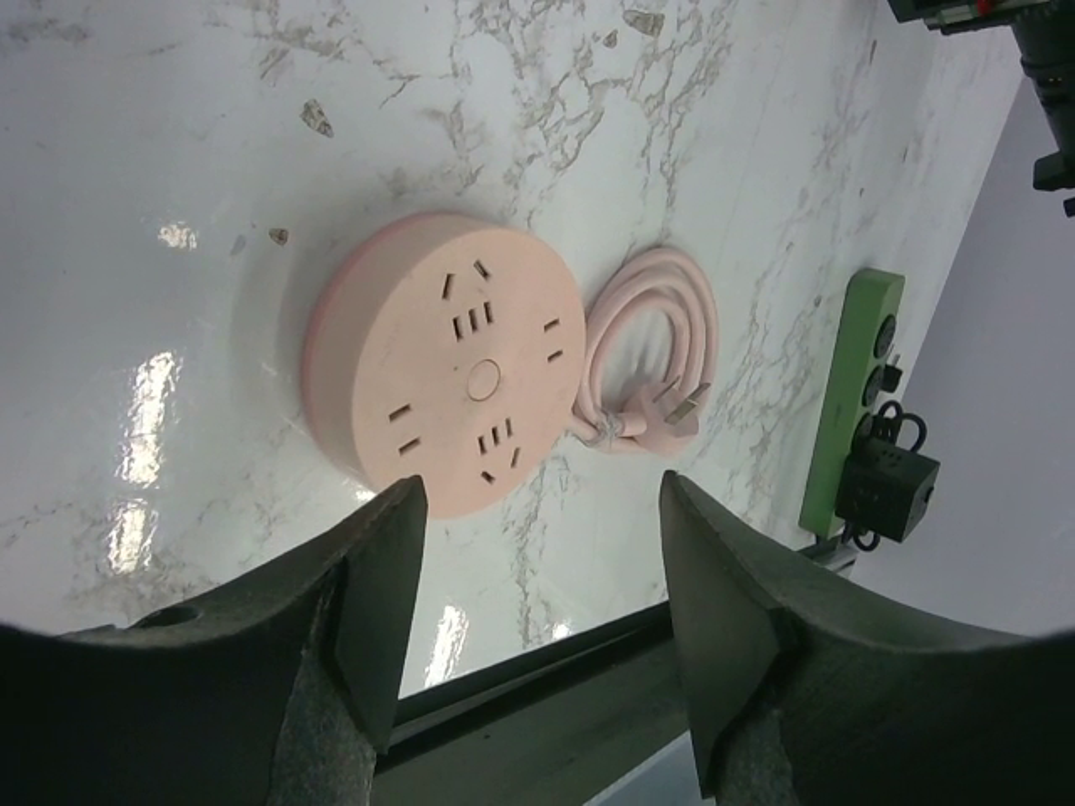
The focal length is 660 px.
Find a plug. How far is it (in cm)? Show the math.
Position in the image: (662, 415)
Edges: (628, 404), (697, 423)
Apparent size = sqrt((697 - 628)^2 + (423 - 404)^2) = 72 px
Physical size ≈ 3.7 cm
Depth = focal length * physical size / apparent size = 660 * 3.7 / 72 = 33.9 cm
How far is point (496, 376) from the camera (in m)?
0.223
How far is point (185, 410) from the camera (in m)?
0.180
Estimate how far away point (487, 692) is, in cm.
33.9
